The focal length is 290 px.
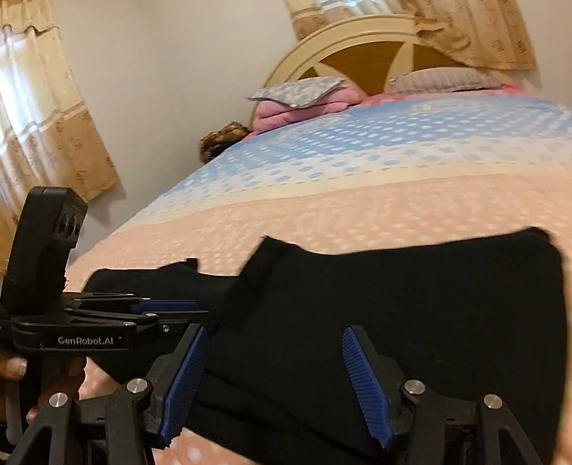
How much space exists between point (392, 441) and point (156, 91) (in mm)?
2387

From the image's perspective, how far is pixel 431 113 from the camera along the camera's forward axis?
2.549 feet

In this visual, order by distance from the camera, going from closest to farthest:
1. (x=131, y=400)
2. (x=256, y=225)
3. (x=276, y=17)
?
1. (x=131, y=400)
2. (x=256, y=225)
3. (x=276, y=17)

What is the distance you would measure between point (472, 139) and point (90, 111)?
6.244ft

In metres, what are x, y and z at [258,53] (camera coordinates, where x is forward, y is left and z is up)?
(1.788, 0.178, 1.292)

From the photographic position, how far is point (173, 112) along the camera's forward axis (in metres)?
2.028

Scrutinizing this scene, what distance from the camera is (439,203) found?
0.294m

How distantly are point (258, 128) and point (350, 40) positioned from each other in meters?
0.856

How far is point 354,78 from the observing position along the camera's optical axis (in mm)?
1629

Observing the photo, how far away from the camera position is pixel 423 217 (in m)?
0.278

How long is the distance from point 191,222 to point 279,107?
1096mm

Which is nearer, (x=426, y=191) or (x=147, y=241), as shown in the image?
(x=426, y=191)

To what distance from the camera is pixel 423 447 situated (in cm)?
4.8

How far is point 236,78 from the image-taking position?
1.939 m

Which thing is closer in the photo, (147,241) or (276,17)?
(147,241)

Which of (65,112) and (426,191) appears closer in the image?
(426,191)

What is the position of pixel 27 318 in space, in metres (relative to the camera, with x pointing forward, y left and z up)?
(0.113, 0.152, -0.047)

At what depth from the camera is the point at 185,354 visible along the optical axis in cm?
8.9

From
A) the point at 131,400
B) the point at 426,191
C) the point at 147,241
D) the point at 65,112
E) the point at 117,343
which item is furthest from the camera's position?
the point at 65,112

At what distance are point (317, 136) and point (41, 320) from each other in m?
0.898

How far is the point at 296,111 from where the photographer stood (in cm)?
138.6

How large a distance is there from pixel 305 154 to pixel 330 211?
39.3 cm

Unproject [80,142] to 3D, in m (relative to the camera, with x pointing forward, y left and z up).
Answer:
(1.298, 1.159, 0.550)
